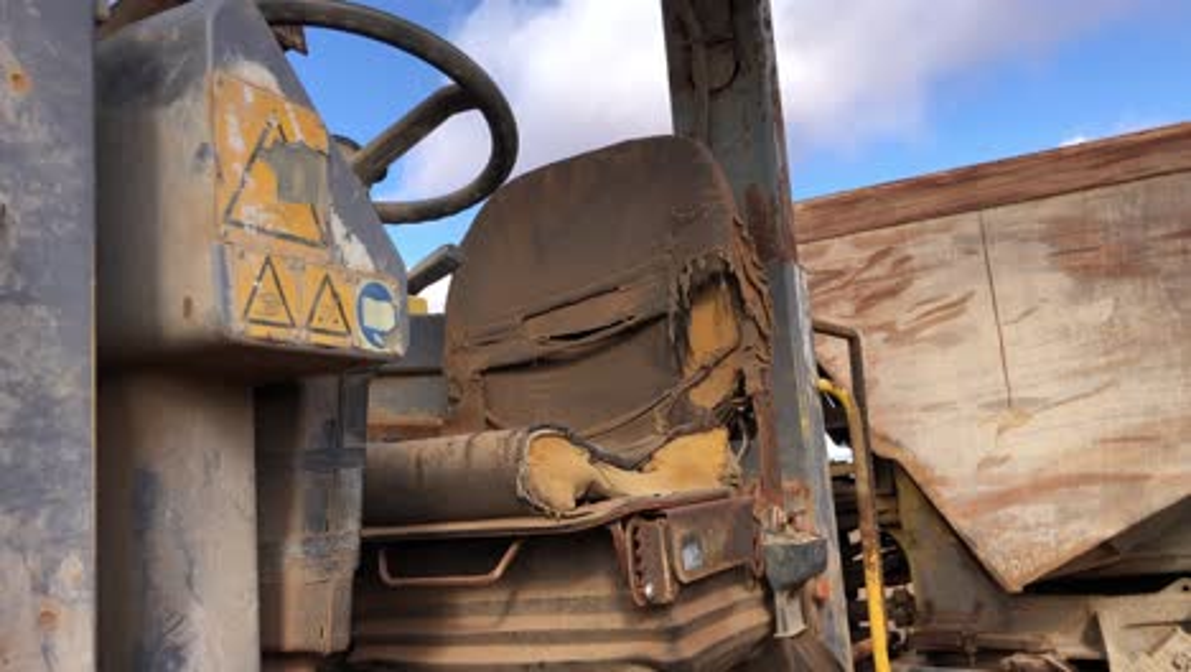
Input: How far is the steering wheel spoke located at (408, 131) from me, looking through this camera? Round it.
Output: 1.8 m
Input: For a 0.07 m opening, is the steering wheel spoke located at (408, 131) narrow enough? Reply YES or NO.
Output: YES
